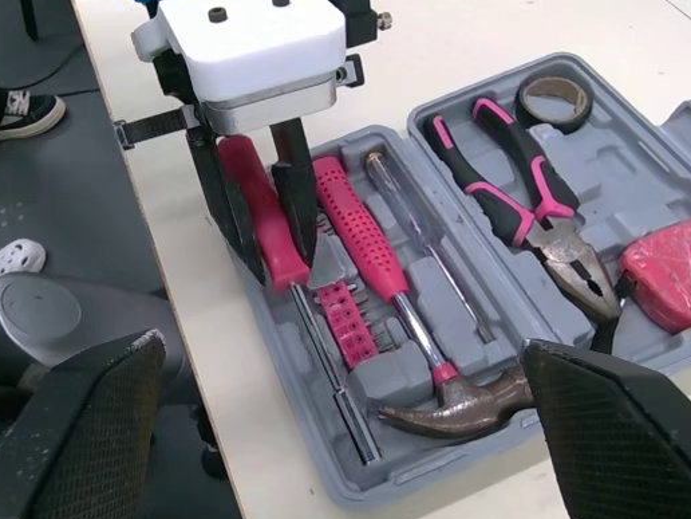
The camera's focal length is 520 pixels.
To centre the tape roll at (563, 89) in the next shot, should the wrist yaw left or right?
Right.

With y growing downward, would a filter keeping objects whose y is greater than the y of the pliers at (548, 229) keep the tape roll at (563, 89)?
No.

